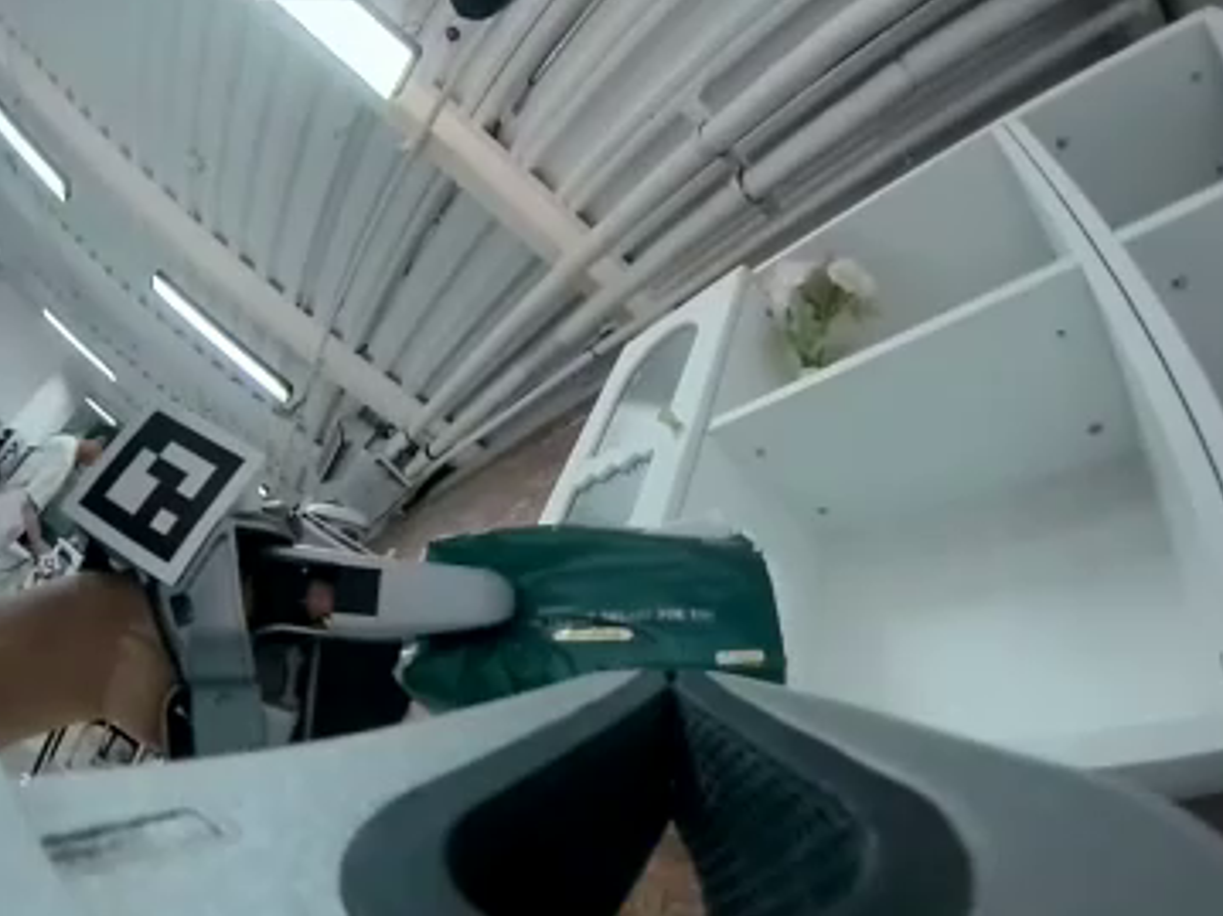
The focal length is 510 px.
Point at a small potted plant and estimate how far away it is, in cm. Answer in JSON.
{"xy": [815, 301], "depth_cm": 65.0}
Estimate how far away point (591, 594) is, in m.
0.218
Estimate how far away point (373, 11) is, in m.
1.137
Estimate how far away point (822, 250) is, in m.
0.711
